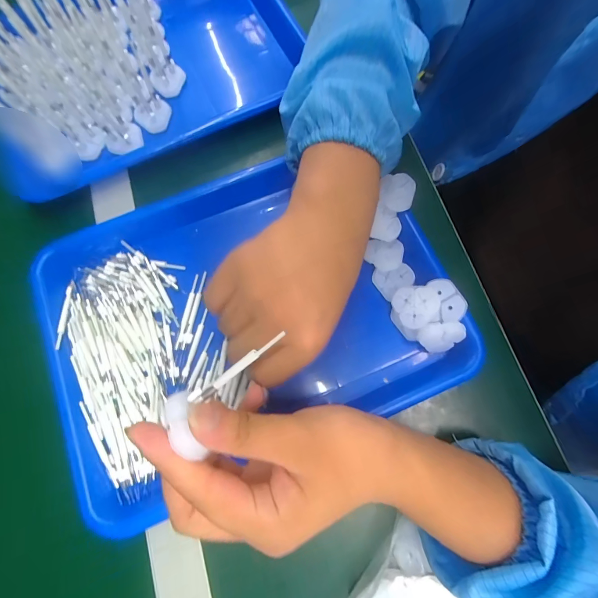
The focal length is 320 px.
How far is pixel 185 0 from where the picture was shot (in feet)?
1.32

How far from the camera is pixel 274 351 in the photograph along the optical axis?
21.3cm

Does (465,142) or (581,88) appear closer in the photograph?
(581,88)

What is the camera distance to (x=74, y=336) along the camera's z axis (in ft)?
0.86

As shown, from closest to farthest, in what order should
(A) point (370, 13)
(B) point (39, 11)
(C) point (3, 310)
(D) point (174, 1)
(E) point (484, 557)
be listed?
(E) point (484, 557) → (A) point (370, 13) → (B) point (39, 11) → (D) point (174, 1) → (C) point (3, 310)

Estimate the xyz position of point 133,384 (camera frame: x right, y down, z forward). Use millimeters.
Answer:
(-134, 70, 260)

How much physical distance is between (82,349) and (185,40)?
1.262 feet

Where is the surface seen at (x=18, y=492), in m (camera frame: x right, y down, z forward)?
(-0.708, 0.488, 0.808)

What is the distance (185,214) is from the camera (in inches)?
12.03

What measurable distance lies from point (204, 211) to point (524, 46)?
286 millimetres

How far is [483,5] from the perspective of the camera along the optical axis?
0.23m

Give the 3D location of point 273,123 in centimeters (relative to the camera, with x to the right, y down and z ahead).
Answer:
(-2.8, -19.3, 35.1)

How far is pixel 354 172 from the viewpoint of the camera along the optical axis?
0.725ft

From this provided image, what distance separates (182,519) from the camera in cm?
17.5

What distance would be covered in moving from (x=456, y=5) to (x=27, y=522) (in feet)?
3.98

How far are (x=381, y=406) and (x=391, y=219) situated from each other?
0.532ft

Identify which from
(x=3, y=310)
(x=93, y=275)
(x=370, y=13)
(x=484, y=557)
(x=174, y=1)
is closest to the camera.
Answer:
(x=484, y=557)

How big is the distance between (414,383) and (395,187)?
0.17 metres

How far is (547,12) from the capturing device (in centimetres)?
21.7

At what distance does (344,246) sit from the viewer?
0.716 feet

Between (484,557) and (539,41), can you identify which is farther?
(539,41)

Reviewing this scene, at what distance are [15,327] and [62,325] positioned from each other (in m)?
0.77

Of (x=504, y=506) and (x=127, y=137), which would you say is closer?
(x=504, y=506)
